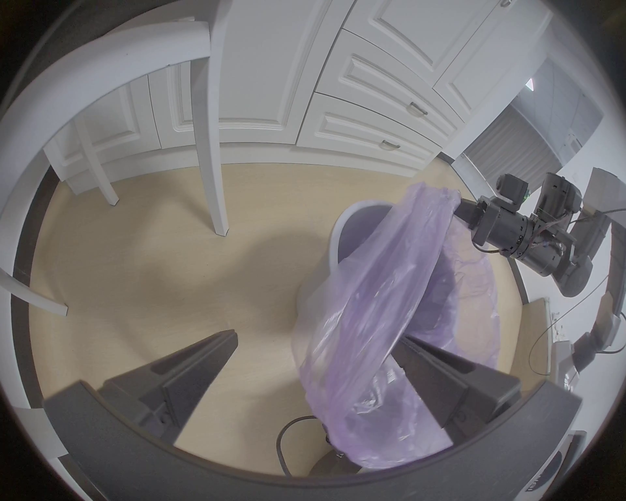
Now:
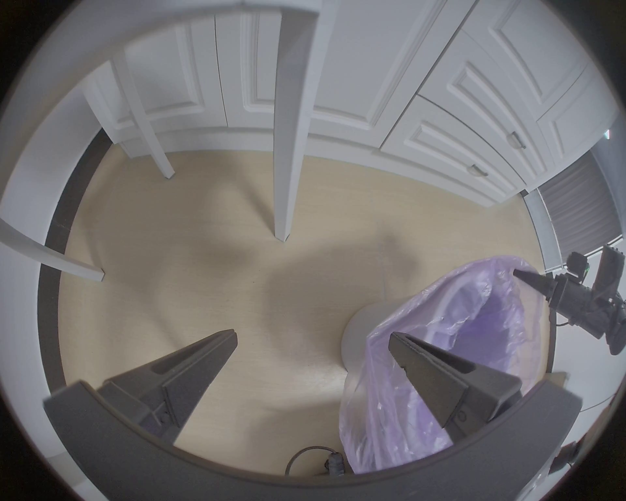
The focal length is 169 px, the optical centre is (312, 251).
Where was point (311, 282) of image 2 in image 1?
[256, 265]
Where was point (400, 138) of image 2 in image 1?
[311, 132]
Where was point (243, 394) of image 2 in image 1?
[220, 388]
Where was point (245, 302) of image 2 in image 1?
[200, 296]
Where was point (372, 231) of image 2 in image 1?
[303, 213]
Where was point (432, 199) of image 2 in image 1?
[355, 179]
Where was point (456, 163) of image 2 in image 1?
[367, 143]
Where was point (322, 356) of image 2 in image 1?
[284, 329]
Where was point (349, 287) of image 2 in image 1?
[292, 262]
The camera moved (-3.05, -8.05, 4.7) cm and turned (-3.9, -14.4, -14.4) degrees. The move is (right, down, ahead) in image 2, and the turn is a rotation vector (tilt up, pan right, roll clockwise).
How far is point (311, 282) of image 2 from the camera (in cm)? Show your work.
Match in image 1: (256, 265)
Lens distortion: small
With the camera's turn undone = (256, 265) rotated by (3.9, 14.4, 14.4) degrees = (300, 245)
Shift in y = 245 − 282 = -37 px
Pixels from centre = 245 − 251 = -6 px
Depth = (focal length × move down − pixels from centre × move ahead) ÷ shift = (169 × (-8.05) − (-6) × 4.7) ÷ (-37) = (-1360.45 − (-28.2)) ÷ (-37) = -1332.25 ÷ (-37) = 36.0 cm
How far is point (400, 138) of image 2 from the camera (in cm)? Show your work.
Match in image 1: (311, 132)
Lens distortion: too large to triangulate
Depth by eye ≈ 36.6 cm
